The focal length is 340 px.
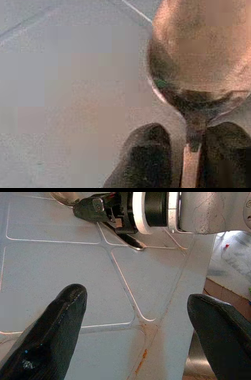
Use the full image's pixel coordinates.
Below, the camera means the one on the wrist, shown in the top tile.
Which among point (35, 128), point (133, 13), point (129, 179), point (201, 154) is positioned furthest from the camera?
point (133, 13)

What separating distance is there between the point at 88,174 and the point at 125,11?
8.3 centimetres

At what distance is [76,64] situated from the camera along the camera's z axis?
137 mm

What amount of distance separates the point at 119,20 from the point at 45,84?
4.6cm

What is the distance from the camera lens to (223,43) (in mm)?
112

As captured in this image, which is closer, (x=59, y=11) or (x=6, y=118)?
(x=6, y=118)

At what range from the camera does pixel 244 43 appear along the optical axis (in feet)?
0.368

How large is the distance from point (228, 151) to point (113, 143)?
1.73 inches

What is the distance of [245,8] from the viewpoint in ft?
0.373

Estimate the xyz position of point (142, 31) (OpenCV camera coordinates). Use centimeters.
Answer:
(0.7, -2.7, 14.6)

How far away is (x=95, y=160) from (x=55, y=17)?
0.080 metres

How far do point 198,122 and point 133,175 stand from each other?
0.137ft

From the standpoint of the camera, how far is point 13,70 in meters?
0.139

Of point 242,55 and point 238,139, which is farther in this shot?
point 242,55

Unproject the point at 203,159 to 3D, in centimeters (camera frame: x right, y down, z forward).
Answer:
(2.2, 1.8, 9.2)

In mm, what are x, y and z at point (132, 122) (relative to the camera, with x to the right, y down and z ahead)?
(2, 10, 114)

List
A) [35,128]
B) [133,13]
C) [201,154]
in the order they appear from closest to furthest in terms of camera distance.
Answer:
[201,154] → [35,128] → [133,13]

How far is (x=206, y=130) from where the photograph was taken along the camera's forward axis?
0.097m

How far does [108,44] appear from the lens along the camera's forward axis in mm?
143

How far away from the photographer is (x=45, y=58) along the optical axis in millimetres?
142

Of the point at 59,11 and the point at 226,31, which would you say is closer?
the point at 226,31

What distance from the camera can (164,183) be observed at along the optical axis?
0.070 metres

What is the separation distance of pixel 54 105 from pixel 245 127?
67mm
